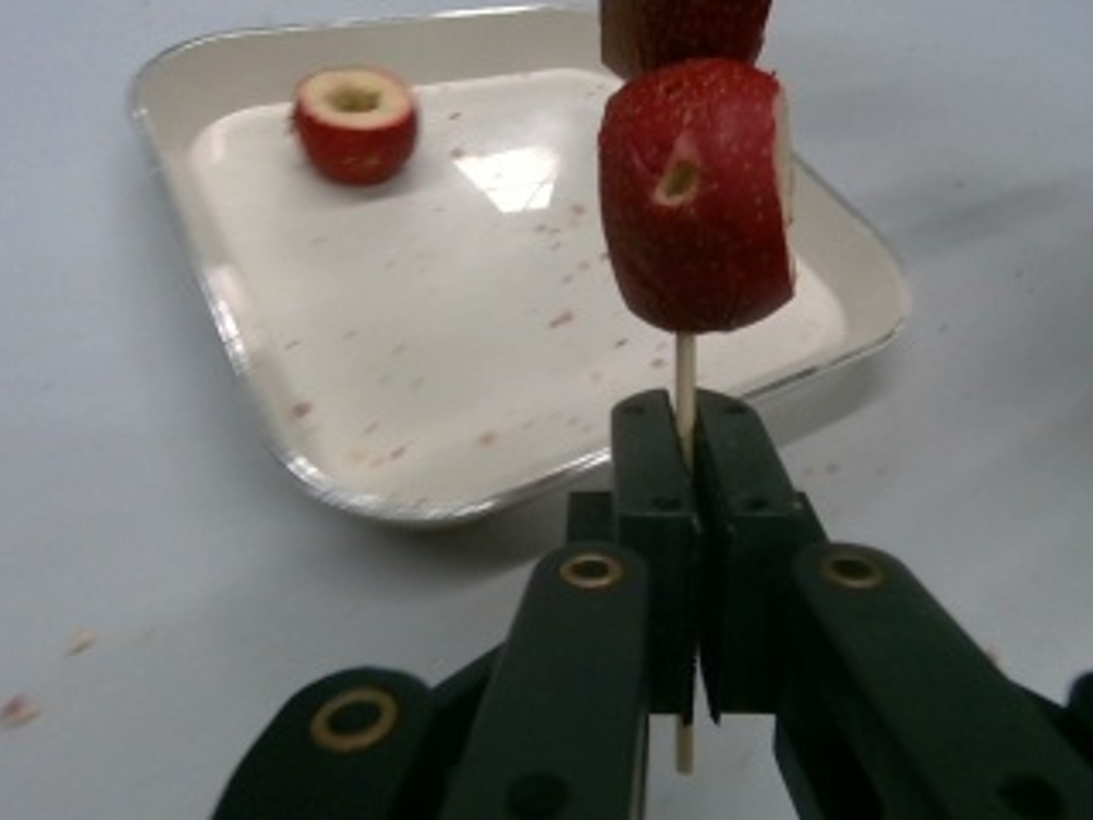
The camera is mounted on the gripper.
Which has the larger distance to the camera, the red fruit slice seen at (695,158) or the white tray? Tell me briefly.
My answer is the white tray.
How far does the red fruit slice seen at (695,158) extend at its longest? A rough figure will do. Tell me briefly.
I'd guess 3 cm.
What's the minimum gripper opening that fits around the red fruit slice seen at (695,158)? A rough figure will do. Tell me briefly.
Somewhere near 2 cm.
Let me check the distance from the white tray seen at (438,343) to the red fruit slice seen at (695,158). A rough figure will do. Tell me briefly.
That's roughly 9 cm.
